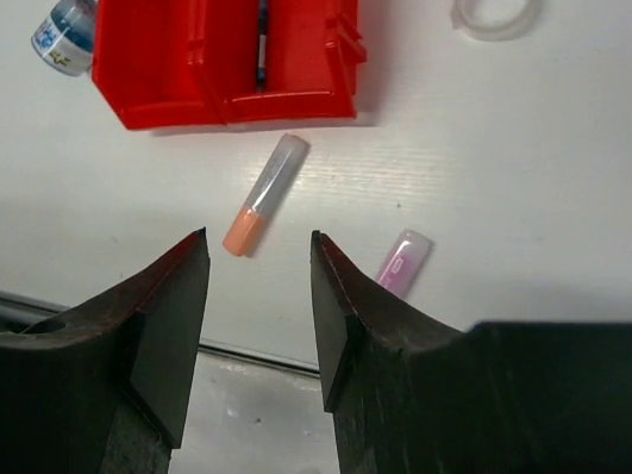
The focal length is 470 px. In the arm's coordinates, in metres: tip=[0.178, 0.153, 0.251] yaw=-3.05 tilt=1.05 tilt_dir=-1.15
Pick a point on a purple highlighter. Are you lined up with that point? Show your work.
Purple highlighter: at (399, 272)
Going straight down, the gripper lands at: (425, 236)
Gap right in the picture ≈ -0.018 m
Gap up in the picture ≈ -0.026 m
Picture right, in the arm's axes = (cos(yaw), sin(yaw)) = (cos(-3.05), sin(-3.05)) = (-0.996, -0.091)
Picture up, in the arm's axes = (-sin(yaw), cos(yaw)) = (0.091, -0.996)
Move = gap right · picture right + gap up · picture up = -0.018 · (-0.996, -0.091) + (-0.026) · (0.091, -0.996) = (0.016, 0.028) m
Target = tip + move = (0.178, 0.153) + (0.016, 0.028) = (0.194, 0.181) m
Length of the move = √(0.016² + 0.028²) = 0.032 m
Lined up (within 0.02 m)? 0.032 ≥ 0.02, so no
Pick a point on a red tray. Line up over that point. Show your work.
Red tray: at (176, 27)
Going straight down, the gripper lands at: (425, 236)
Gap right in the picture ≈ -0.245 m
Gap up in the picture ≈ 0.213 m
Picture right, in the arm's axes = (cos(yaw), sin(yaw)) = (cos(-3.05), sin(-3.05)) = (-0.996, -0.091)
Picture up, in the arm's axes = (-sin(yaw), cos(yaw)) = (0.091, -0.996)
Move = gap right · picture right + gap up · picture up = -0.245 · (-0.996, -0.091) + 0.213 · (0.091, -0.996) = (0.263, -0.190) m
Target = tip + move = (0.178, 0.153) + (0.263, -0.190) = (0.441, -0.037) m
Length of the move = √(0.263² + (-0.190)²) = 0.324 m
Lined up already (within 0.02 m)? 0.324 ≥ 0.02, so no
